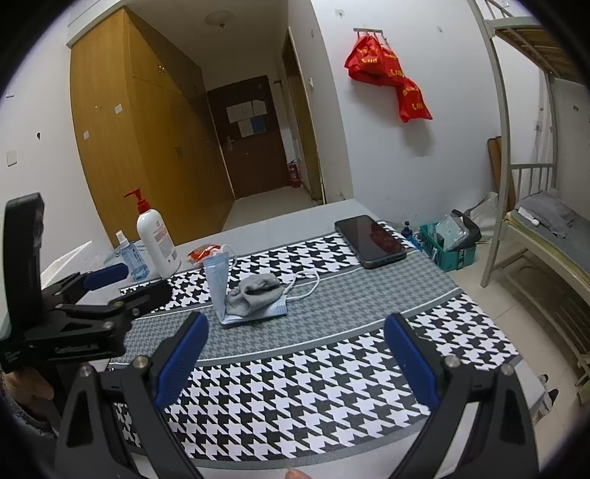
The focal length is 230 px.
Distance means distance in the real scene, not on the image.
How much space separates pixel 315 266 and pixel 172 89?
2471mm

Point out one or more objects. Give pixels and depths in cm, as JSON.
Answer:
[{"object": "sock", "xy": [256, 289], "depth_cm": 29.1}]

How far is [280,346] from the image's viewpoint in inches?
9.47

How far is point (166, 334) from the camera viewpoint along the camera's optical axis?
28.5 centimetres

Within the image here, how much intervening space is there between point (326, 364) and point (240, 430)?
0.110 m

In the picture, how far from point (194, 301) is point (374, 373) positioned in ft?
0.963

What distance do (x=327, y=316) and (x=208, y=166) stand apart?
2.921 m

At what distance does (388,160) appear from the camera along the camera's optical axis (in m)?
1.260

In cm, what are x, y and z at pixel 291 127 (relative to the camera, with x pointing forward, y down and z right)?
(315.0, -192.7, -5.6)

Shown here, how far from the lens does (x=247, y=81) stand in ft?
9.579

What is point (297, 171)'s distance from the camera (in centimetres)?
363.2

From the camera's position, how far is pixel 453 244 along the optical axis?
1225mm

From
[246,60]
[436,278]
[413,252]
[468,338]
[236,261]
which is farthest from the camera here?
[246,60]

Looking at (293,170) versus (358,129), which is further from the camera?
(293,170)

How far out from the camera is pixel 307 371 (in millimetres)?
207

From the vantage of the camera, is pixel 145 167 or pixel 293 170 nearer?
pixel 145 167

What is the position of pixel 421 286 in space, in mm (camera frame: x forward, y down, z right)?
(268, 47, 169)

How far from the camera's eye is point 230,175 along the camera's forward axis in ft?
12.106
